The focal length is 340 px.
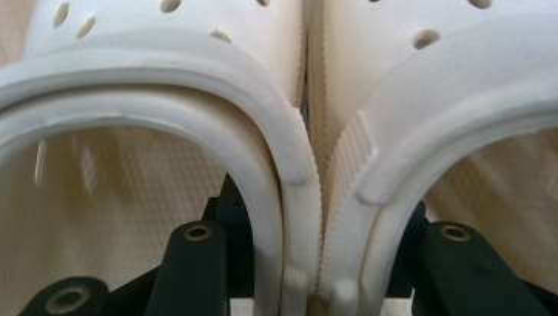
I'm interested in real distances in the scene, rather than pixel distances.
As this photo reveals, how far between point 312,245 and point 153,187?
0.361ft

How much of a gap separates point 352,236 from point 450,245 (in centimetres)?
1.9

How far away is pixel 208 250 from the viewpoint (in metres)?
0.066

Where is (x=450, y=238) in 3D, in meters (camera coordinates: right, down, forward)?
(0.036, 0.017, 0.070)

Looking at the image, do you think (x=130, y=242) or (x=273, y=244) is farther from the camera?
(x=130, y=242)

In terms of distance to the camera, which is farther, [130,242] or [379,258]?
[130,242]

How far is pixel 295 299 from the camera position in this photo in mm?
77

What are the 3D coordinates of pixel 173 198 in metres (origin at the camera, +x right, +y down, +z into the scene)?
(-0.051, 0.019, 0.160)

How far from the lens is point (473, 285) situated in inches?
2.22

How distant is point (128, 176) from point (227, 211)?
105mm

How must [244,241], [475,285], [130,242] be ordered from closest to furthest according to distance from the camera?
[475,285], [244,241], [130,242]

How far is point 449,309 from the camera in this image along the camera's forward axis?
2.13 inches

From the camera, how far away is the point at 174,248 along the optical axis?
0.216 ft

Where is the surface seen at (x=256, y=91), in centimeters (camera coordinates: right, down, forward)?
(-0.4, -1.3, 6.6)

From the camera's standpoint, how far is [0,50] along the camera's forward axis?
0.589 ft

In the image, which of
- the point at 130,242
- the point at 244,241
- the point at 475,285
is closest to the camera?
the point at 475,285

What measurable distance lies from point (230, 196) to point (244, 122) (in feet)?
0.063

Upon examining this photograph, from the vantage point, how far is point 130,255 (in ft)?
0.508

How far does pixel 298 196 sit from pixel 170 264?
0.029 metres

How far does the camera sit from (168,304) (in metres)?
0.052

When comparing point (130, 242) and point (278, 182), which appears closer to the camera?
point (278, 182)

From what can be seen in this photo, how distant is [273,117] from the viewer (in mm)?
68

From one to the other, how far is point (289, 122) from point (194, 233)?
1.24 inches
